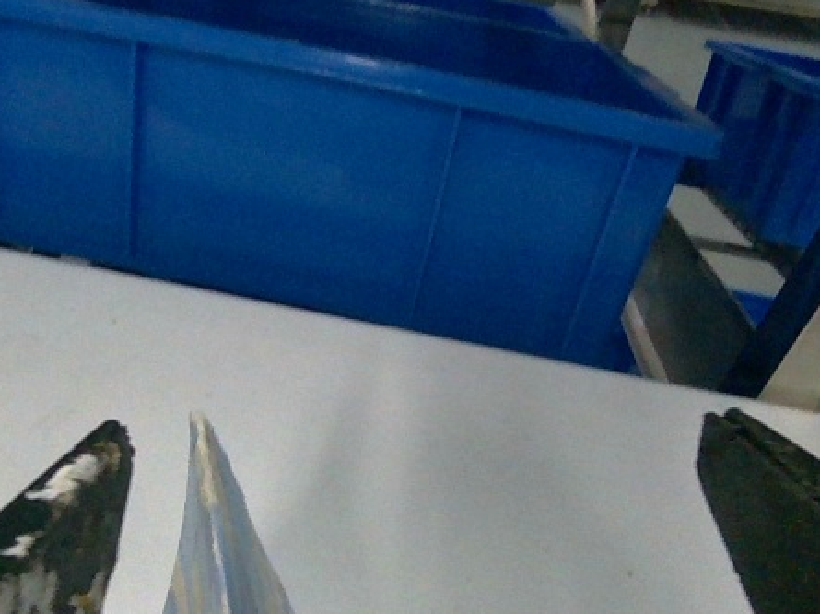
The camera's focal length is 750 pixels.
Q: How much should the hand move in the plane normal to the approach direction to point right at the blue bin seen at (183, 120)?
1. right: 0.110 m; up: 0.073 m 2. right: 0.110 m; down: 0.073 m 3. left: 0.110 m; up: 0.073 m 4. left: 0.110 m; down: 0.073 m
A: 4
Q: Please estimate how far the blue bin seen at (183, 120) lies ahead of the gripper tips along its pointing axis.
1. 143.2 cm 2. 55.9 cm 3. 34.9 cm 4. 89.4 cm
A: 3
